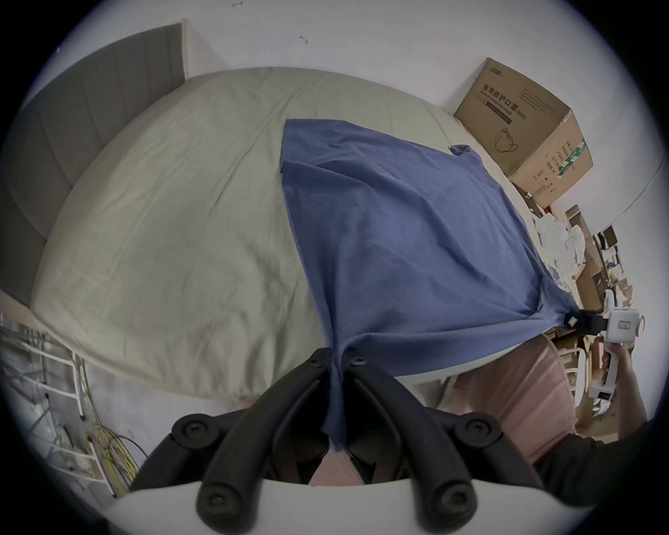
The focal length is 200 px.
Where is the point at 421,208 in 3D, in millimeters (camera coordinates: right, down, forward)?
(127, -89, 266)

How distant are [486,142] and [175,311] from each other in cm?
124.1

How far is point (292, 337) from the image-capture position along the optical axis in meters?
0.18

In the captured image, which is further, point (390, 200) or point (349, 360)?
point (390, 200)

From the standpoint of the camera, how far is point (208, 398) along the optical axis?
5.18 inches

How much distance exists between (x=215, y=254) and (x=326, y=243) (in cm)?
12.2

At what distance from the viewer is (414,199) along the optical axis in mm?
265

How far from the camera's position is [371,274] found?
0.20 meters

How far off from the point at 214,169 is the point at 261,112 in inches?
8.63

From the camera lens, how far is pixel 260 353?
0.531 feet

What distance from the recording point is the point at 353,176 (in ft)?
0.87

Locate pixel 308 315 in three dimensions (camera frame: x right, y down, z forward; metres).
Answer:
(-0.026, 0.046, 0.189)

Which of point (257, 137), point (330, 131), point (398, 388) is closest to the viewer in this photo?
point (398, 388)

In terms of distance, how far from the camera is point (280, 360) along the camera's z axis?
0.16m

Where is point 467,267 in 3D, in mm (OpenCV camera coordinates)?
(191, -2, 244)

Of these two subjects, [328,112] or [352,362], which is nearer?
[352,362]

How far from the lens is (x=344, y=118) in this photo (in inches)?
14.91

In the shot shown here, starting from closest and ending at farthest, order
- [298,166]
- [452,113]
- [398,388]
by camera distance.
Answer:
[398,388]
[298,166]
[452,113]

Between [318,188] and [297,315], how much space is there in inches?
6.55

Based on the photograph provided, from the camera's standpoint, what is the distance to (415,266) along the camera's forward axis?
22.1cm

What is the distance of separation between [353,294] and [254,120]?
40.0 cm

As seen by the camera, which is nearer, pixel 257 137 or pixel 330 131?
pixel 257 137

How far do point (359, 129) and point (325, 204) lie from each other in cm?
25.2
